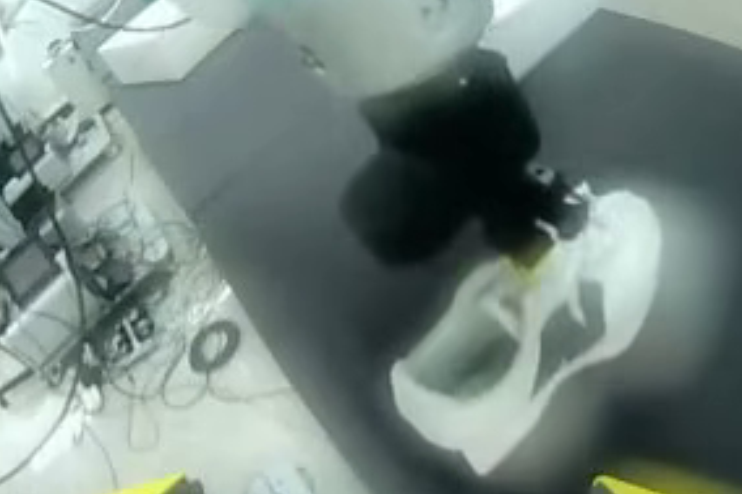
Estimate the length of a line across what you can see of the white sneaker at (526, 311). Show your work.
Physical size ≈ 11.5 cm
Opposite edges: (484, 264), (579, 369)
Size in pixels = √((579 − 484)² + (369 − 264)²) = 142 px
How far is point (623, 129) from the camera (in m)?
0.594
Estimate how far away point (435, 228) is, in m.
0.295
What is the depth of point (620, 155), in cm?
57.1
